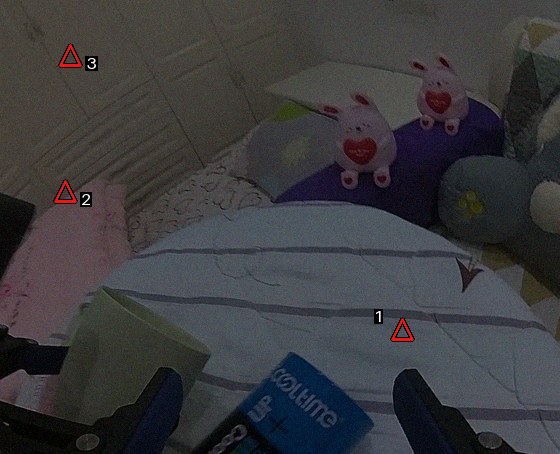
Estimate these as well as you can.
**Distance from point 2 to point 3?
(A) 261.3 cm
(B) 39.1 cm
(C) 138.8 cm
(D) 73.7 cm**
D

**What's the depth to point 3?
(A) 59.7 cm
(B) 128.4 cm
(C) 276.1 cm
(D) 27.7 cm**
B

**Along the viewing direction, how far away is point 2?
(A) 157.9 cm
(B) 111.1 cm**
A

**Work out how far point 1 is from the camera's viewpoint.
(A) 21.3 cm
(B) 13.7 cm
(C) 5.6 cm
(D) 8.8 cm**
A

